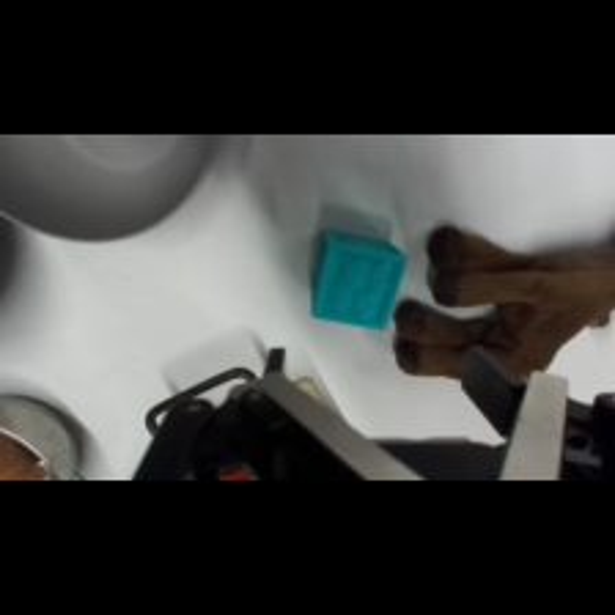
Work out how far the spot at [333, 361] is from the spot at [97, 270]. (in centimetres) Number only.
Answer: 21.7
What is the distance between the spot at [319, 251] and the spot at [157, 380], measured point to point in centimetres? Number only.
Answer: 19.5
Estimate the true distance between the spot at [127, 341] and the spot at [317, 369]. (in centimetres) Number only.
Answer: 17.3
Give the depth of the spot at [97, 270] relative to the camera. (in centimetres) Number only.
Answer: 27.7
